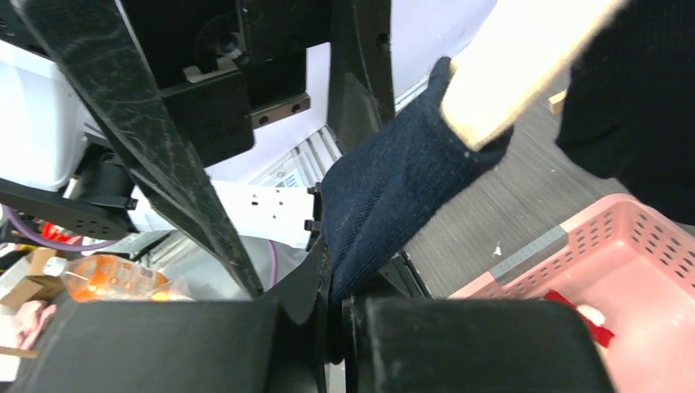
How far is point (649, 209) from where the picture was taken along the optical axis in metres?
0.305

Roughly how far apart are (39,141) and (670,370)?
56.6 cm

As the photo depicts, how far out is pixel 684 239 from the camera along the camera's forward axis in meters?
0.283

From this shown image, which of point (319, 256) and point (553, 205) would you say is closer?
point (319, 256)

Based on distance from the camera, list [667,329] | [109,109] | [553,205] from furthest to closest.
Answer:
[553,205] > [667,329] > [109,109]

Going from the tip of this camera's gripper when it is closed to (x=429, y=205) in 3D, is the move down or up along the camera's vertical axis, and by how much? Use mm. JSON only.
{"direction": "up", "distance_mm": 17}

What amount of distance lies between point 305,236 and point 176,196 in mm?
281

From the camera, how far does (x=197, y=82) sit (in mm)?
145

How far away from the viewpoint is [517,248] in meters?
0.425

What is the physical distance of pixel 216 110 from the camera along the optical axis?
157mm

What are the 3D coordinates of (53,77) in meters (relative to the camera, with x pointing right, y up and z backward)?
(-0.188, 0.080, -0.227)

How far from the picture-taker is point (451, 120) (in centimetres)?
6.4

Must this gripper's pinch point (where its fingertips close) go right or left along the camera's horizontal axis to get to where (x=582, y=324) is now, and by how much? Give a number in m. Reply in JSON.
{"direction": "right", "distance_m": 0.025}

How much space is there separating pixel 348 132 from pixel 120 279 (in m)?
0.634

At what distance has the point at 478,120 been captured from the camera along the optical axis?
0.204 feet

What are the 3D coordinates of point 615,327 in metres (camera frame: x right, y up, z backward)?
(0.266, -0.123, -0.342)

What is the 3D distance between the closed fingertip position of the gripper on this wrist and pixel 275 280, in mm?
467

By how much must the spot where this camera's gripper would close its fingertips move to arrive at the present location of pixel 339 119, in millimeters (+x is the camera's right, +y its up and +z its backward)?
(1, 61, -39)

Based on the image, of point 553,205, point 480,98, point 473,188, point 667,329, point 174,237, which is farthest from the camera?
point 174,237

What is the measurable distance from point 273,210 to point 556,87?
43.2 centimetres

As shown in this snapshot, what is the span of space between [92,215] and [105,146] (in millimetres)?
79

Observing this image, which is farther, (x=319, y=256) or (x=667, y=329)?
(x=667, y=329)

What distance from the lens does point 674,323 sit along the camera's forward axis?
0.322m

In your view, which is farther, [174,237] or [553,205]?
[174,237]

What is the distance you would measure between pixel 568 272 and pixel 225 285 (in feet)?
1.771

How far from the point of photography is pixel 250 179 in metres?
0.748

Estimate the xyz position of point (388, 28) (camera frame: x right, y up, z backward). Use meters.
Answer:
(0.019, 0.073, -0.150)
